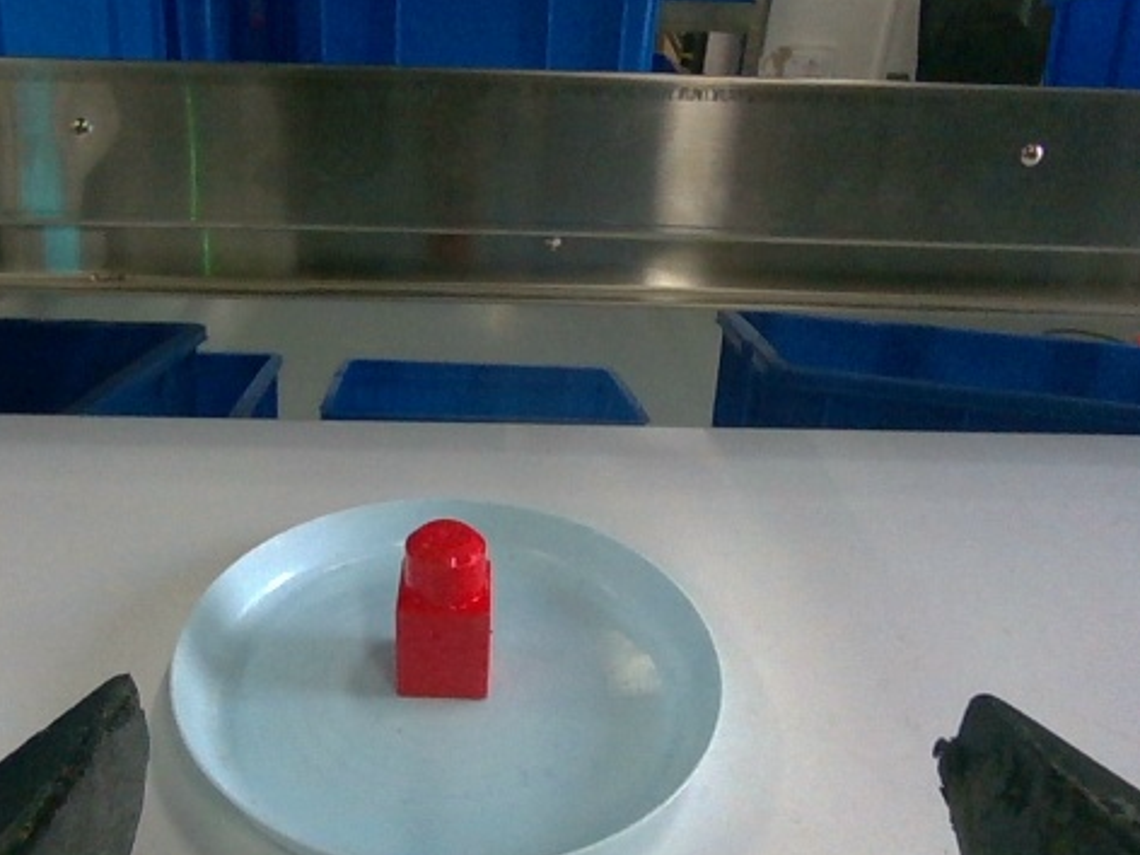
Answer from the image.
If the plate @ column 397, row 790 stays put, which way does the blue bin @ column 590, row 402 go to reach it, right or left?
left
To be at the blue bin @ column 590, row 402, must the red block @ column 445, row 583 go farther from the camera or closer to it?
farther
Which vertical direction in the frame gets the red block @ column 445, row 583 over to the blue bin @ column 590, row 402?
up
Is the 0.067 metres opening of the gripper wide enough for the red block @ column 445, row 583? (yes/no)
yes
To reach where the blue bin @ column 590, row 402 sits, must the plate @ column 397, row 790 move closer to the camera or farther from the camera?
farther
